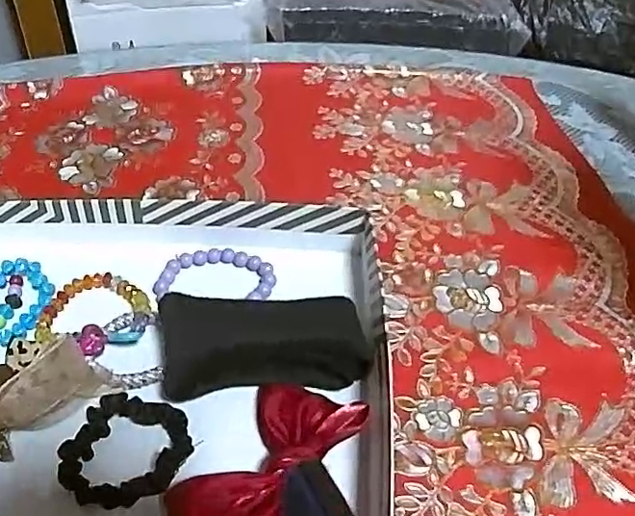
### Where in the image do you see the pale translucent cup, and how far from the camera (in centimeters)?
I can't see the pale translucent cup here.

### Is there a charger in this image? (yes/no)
No.

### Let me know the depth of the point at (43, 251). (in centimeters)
Roughly 36.7 centimeters.

